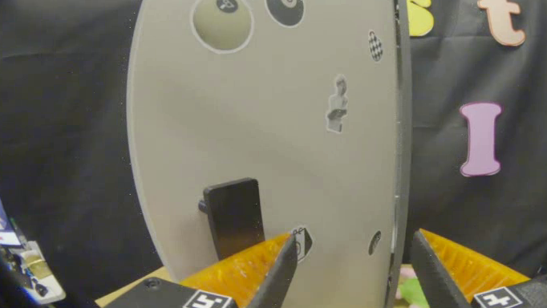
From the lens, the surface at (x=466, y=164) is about 29.8 inches away.
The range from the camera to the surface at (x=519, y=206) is 24.9 inches.
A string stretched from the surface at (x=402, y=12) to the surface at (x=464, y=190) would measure 31.9 inches.
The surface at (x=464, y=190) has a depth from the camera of 30.4 inches.
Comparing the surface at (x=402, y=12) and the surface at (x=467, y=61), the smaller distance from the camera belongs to the surface at (x=402, y=12).
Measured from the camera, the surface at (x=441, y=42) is 28.5 inches away.
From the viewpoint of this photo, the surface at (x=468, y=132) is 29.0 inches away.
